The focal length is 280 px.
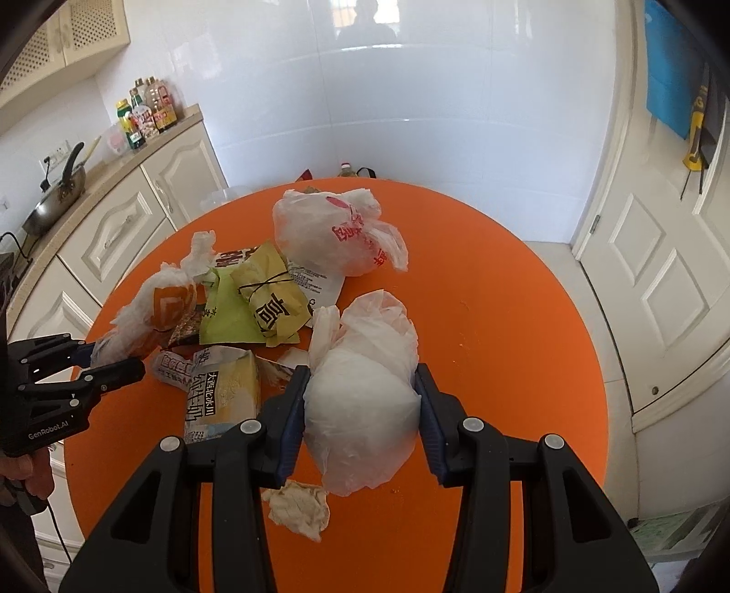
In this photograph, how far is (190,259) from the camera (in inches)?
9.50

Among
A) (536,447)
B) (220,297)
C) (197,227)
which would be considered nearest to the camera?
(536,447)

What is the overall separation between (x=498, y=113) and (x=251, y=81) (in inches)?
37.65

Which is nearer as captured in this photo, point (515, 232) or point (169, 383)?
point (169, 383)

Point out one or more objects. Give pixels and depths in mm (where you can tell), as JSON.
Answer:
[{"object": "orange table", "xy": [502, 319], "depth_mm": 206}, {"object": "round bag", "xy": [361, 402], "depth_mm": 92}, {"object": "wok", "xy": [55, 201]}]

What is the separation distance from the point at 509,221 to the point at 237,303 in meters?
1.347

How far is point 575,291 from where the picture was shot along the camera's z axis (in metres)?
1.040

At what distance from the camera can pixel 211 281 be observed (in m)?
0.232

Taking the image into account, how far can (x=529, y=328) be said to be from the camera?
0.647 ft

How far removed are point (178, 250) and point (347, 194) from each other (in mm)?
269

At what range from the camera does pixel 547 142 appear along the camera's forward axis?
837 mm

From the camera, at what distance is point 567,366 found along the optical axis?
17.0 cm

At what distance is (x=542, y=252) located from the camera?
1211 millimetres

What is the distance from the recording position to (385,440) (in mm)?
90

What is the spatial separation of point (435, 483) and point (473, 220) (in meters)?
0.263

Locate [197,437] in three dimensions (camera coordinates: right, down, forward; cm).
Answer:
(-10.4, 8.9, 14.5)

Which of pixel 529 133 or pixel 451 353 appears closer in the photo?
pixel 451 353

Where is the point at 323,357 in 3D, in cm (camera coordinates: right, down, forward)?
(-1.5, 2.5, 11.9)
